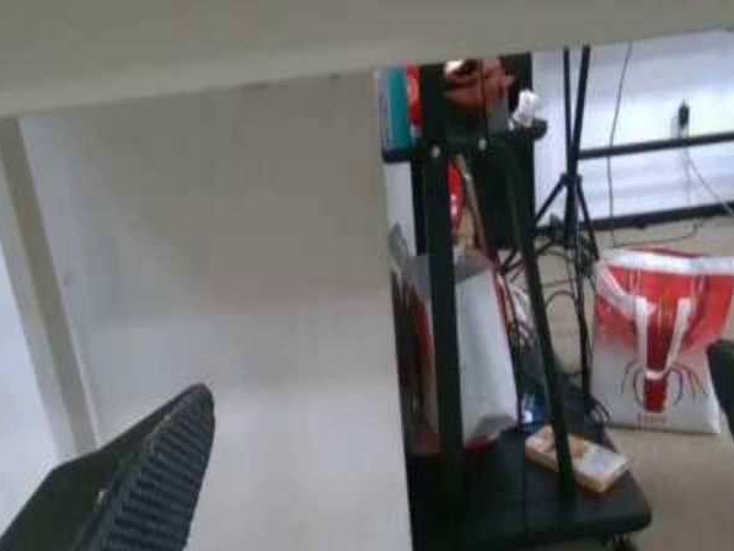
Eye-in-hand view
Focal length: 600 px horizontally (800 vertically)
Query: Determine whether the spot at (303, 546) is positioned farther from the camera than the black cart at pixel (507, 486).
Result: No
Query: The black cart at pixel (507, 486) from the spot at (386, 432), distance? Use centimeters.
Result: Approx. 32.9 centimeters
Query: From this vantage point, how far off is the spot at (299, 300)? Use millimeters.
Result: Approx. 851 millimeters
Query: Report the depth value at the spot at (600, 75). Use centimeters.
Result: Approx. 275.8 centimeters
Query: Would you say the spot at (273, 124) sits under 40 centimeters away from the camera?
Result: No
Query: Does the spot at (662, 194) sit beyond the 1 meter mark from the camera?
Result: Yes
